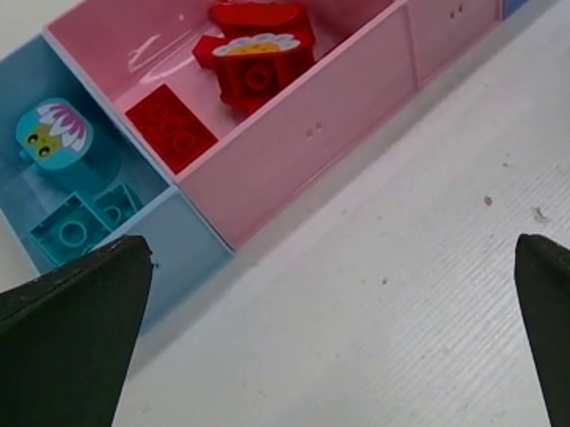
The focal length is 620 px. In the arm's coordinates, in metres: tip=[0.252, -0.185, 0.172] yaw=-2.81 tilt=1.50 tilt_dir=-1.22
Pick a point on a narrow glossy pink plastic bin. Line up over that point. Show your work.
Narrow glossy pink plastic bin: pixel (129, 38)
Where the gripper would land: (413, 415)
Error right in the picture ≈ -0.168 m
Error up in the picture ≈ 0.239 m
Picture right, in the arm's axes = (cos(yaw), sin(yaw)) = (cos(-2.81), sin(-2.81)) = (-0.946, -0.326)
Picture up, in the arm's axes = (-sin(yaw), cos(yaw)) = (0.326, -0.946)
Move = error right * picture right + error up * picture up = -0.168 * (-0.946, -0.326) + 0.239 * (0.326, -0.946) = (0.237, -0.171) m
Goal = tip + move = (0.252, -0.185) + (0.237, -0.171) = (0.489, -0.356) m
Distance to move = sqrt(0.237^2 + (-0.171)^2) = 0.292 m
Lined up already (within 0.02 m)? 0.292 >= 0.02, so no
